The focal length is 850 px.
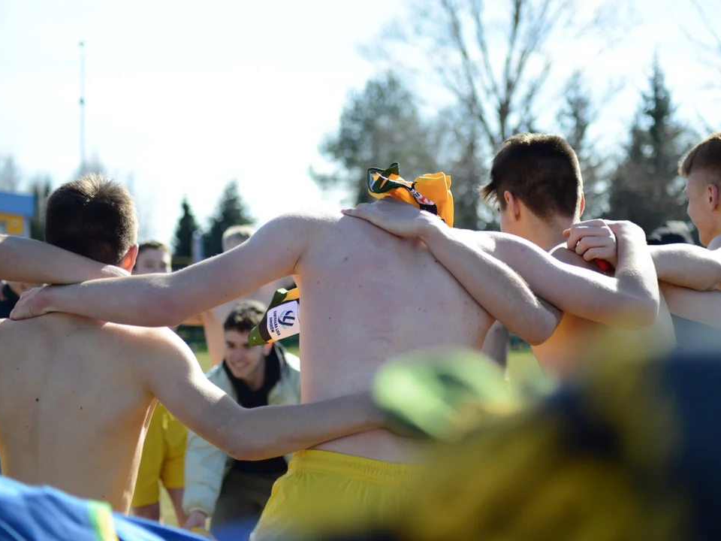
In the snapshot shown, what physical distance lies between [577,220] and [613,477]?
311 centimetres

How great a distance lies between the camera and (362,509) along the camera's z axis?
3.54 feet

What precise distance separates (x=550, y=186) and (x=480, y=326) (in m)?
1.11

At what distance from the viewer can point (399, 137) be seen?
146 ft

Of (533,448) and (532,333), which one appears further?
(532,333)

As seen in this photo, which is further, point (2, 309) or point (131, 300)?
point (2, 309)

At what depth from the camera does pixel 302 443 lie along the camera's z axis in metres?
2.54

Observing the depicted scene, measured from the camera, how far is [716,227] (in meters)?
4.24

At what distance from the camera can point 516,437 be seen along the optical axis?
2.63 feet

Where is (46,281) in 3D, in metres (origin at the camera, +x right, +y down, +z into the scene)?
(-1.00, 0.03, 2.71)

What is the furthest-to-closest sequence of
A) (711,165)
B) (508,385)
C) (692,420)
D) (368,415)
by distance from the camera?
(711,165)
(368,415)
(508,385)
(692,420)

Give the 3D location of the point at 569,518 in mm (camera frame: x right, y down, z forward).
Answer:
(193, 229, 789)

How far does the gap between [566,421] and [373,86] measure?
157 ft

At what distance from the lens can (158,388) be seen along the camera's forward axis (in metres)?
2.79

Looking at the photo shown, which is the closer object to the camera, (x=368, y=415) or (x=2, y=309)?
(x=368, y=415)

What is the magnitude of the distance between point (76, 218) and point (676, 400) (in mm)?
2577

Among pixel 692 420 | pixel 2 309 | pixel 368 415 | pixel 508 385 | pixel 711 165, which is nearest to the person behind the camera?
pixel 692 420

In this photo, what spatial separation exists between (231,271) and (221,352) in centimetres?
406

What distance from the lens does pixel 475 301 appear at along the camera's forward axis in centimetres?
271

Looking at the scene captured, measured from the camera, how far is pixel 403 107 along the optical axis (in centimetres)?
4678

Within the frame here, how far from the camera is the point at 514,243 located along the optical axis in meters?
2.85

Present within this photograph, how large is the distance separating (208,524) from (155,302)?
4.43m

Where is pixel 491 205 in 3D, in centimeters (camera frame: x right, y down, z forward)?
(61, -30, 401)
